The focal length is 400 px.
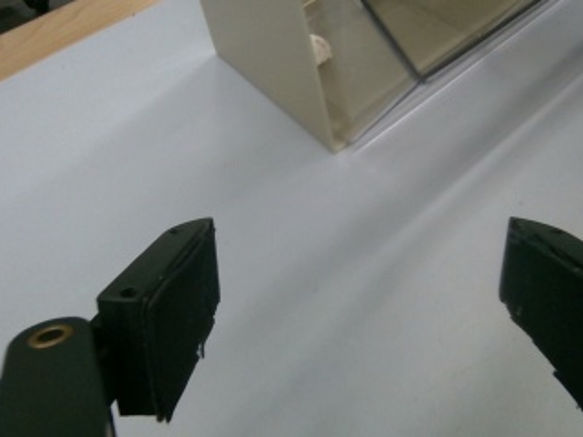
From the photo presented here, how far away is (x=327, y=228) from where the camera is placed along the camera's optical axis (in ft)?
0.667

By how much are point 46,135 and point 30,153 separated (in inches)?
0.60

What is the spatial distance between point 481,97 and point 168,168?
19.6 centimetres

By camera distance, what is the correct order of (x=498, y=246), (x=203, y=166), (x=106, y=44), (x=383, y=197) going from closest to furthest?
(x=498, y=246), (x=383, y=197), (x=203, y=166), (x=106, y=44)

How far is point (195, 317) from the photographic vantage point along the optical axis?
8.3 cm

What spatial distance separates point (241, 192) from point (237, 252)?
3.7 cm

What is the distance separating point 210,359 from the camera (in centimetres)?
17.6

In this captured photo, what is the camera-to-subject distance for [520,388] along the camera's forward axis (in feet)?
0.513

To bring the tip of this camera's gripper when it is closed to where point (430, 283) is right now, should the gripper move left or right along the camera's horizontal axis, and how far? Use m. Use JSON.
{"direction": "right", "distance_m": 0.048}

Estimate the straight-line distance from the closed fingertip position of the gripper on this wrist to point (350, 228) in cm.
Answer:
9.1

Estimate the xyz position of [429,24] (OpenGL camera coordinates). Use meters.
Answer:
(0.098, 0.138, -0.273)

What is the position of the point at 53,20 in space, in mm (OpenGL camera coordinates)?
(-206, 172, -354)

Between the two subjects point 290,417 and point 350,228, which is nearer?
point 290,417

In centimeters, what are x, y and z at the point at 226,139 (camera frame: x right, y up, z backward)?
(-3.9, 4.8, -24.1)

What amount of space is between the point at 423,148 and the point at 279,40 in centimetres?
9.9

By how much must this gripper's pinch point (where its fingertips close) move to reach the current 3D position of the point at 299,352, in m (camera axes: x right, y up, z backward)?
(-0.014, -0.053, -0.062)

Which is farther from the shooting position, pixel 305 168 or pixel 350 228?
pixel 305 168

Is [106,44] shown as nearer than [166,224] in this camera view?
No

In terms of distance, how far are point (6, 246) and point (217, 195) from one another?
0.114 meters

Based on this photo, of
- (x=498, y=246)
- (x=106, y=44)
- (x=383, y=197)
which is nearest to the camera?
(x=498, y=246)

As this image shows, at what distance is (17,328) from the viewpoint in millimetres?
193

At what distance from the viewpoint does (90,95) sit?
0.893ft

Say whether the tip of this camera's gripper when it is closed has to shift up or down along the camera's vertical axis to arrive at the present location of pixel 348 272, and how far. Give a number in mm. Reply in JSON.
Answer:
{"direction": "down", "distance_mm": 20}

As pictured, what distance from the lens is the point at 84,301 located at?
0.196 metres

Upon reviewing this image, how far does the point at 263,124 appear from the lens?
0.244m

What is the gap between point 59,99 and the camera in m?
0.273

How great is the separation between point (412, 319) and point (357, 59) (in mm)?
174
